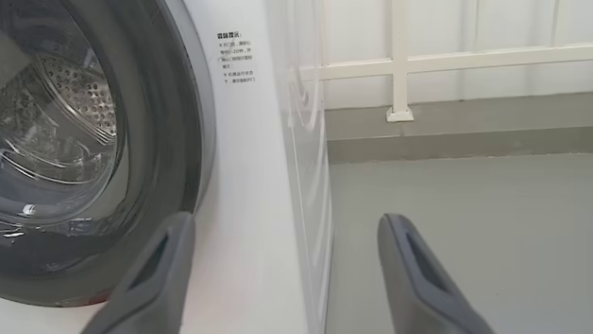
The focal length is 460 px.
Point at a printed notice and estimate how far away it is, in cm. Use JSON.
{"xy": [231, 44], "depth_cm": 39.9}
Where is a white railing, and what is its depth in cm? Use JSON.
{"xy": [399, 65], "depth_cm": 114.5}
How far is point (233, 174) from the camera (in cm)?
45.2
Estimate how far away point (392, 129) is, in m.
1.19
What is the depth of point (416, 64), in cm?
114.7
